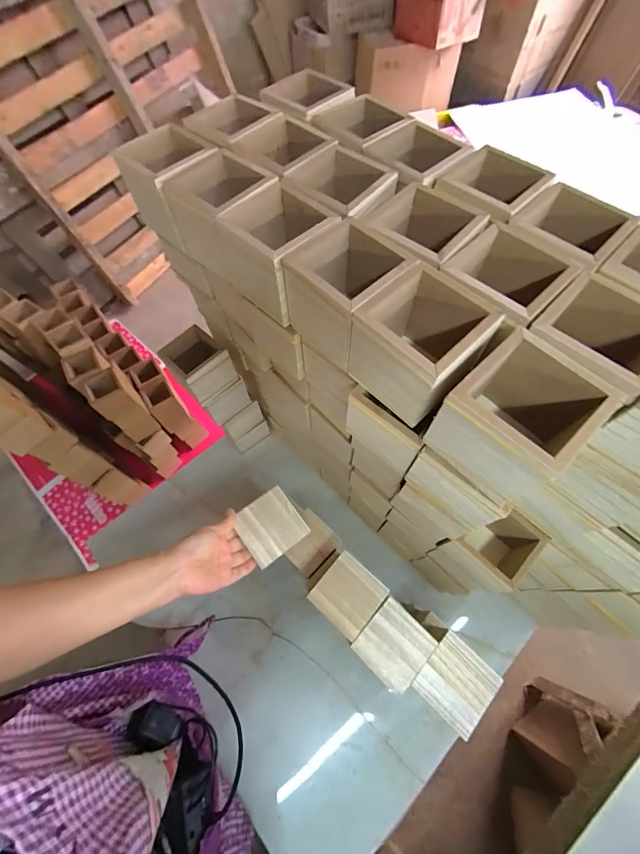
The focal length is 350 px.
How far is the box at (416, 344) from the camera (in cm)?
32.6
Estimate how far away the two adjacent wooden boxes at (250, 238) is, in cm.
40.7
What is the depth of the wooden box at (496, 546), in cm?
54.1
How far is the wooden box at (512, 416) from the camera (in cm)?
29.0
